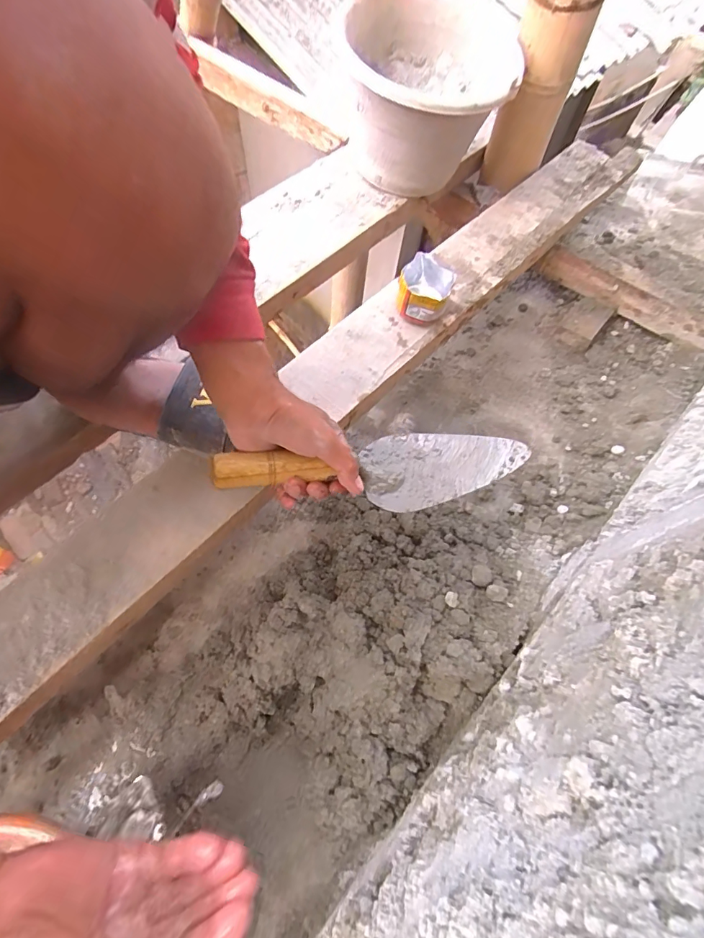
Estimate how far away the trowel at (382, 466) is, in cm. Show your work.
Endpoints: (212, 468), (519, 468)
Physical size ≈ 30.5 cm
Size in pixels = 519 − 212 = 307 px
Focal length ≈ 460 px
Depth = focal length × physical size / size in pixels = 460 × 30.5 / 307 = 45.7 cm
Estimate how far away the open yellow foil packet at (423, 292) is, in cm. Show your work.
Endpoints: (423, 252), (423, 325)
Physical size ≈ 9.3 cm
Size in pixels = 325 − 252 = 73 px
Depth = focal length × physical size / size in pixels = 460 × 9.3 / 73 = 58.6 cm
